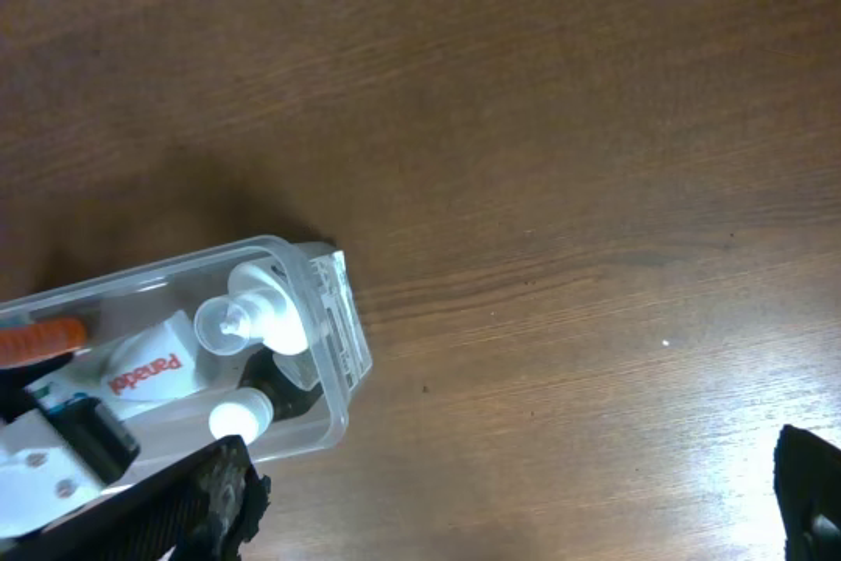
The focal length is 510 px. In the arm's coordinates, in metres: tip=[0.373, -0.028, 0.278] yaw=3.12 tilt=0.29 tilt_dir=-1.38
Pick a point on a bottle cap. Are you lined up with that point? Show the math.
Bottle cap: pixel (240, 418)
Where the gripper would land: (519, 270)
Offset right in the image ≈ -0.157 m
Offset up in the image ≈ -0.073 m
Image right, in the arm's axes = (cos(yaw), sin(yaw)) = (cos(3.12), sin(3.12)) = (-1.000, 0.022)
Image up, in the arm's axes = (-sin(yaw), cos(yaw)) = (-0.022, -1.000)
Move = offset right × image right + offset up × image up = -0.157 × (-1.000, 0.022) + (-0.073) × (-0.022, -1.000) = (0.159, 0.070) m
New position = tip + move = (0.373, -0.028) + (0.159, 0.070) = (0.532, 0.042) m
Length of the move = √(0.159² + 0.070²) = 0.174 m
Lined up (within 0.02 m)? 0.174 ≥ 0.02, so no
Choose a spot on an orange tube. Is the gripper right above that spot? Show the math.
Orange tube: pixel (36, 342)
Where the gripper would land: (519, 270)
Offset right in the image ≈ -0.355 m
Offset up in the image ≈ -0.054 m
Image right, in the arm's axes = (cos(yaw), sin(yaw)) = (cos(3.12), sin(3.12)) = (-1.000, 0.022)
Image up, in the arm's axes = (-sin(yaw), cos(yaw)) = (-0.022, -1.000)
Move = offset right × image right + offset up × image up = -0.355 × (-1.000, 0.022) + (-0.054) × (-0.022, -1.000) = (0.356, 0.046) m
New position = tip + move = (0.373, -0.028) + (0.356, 0.046) = (0.729, 0.018) m
Length of the move = √(0.356² + 0.046²) = 0.359 m
Lined up (within 0.02 m)? 0.359 ≥ 0.02, so no
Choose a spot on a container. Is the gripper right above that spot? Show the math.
Container: pixel (122, 303)
Where the gripper would land: (519, 270)
Offset right in the image ≈ -0.323 m
Offset up in the image ≈ -0.033 m
Image right, in the arm's axes = (cos(yaw), sin(yaw)) = (cos(3.12), sin(3.12)) = (-1.000, 0.022)
Image up, in the arm's axes = (-sin(yaw), cos(yaw)) = (-0.022, -1.000)
Move = offset right × image right + offset up × image up = -0.323 × (-1.000, 0.022) + (-0.033) × (-0.022, -1.000) = (0.324, 0.026) m
New position = tip + move = (0.373, -0.028) + (0.324, 0.026) = (0.697, -0.002) m
Length of the move = √(0.324² + 0.026²) = 0.325 m
Lined up (within 0.02 m)? 0.325 ≥ 0.02, so no
